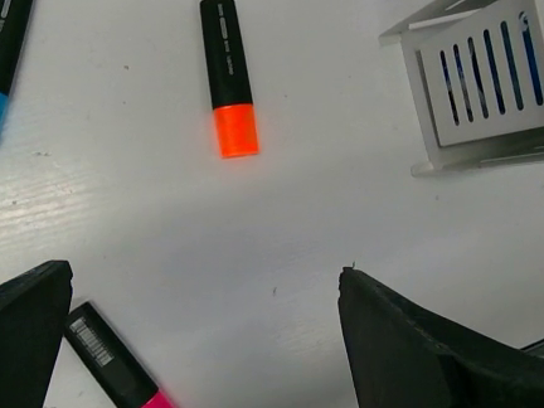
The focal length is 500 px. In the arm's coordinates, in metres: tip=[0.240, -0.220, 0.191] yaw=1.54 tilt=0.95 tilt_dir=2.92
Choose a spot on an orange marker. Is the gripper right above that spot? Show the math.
Orange marker: at (231, 93)
Spot straight below the gripper: (140, 258)
Offset right in the picture ≈ 0.054 m
Offset up in the picture ≈ 0.106 m
Picture right, in the arm's axes = (cos(yaw), sin(yaw)) = (cos(1.54), sin(1.54)) = (0.031, 1.000)
Picture up, in the arm's axes = (-sin(yaw), cos(yaw)) = (-1.000, 0.031)
Move = offset right × picture right + offset up × picture up = 0.054 × (0.031, 1.000) + 0.106 × (-1.000, 0.031) = (-0.104, 0.057) m
New position = tip + move = (0.240, -0.220) + (-0.104, 0.057) = (0.136, -0.163) m
Distance to move = √((-0.104)² + 0.057²) = 0.119 m
Lined up (within 0.02 m)? 0.119 ≥ 0.02, so no
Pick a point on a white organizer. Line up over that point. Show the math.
White organizer: at (486, 59)
Spot straight below the gripper: (140, 258)
Offset right in the picture ≈ 0.188 m
Offset up in the picture ≈ 0.118 m
Picture right, in the arm's axes = (cos(yaw), sin(yaw)) = (cos(1.54), sin(1.54)) = (0.031, 1.000)
Picture up, in the arm's axes = (-sin(yaw), cos(yaw)) = (-1.000, 0.031)
Move = offset right × picture right + offset up × picture up = 0.188 × (0.031, 1.000) + 0.118 × (-1.000, 0.031) = (-0.112, 0.192) m
New position = tip + move = (0.240, -0.220) + (-0.112, 0.192) = (0.128, -0.028) m
Distance to move = √((-0.112)² + 0.192²) = 0.222 m
Lined up before the move (within 0.02 m)? 0.222 ≥ 0.02, so no
